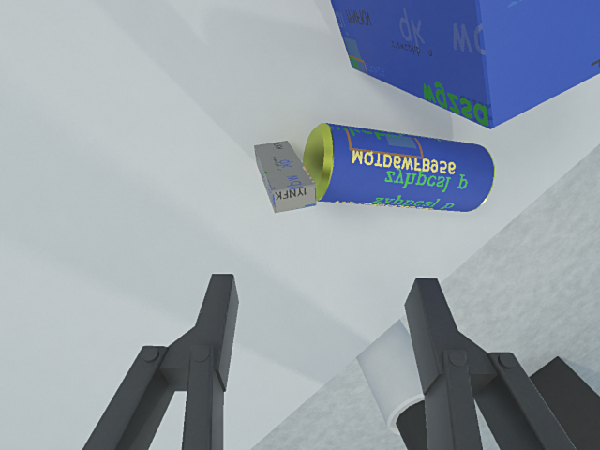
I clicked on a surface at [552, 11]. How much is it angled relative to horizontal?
0 deg.
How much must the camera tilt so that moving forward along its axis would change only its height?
34 deg.
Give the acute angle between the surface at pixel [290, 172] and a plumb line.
0 deg.
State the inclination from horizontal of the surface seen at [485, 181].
17 deg.
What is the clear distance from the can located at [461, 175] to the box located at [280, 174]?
1 cm.
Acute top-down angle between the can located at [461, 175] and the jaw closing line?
10 deg.
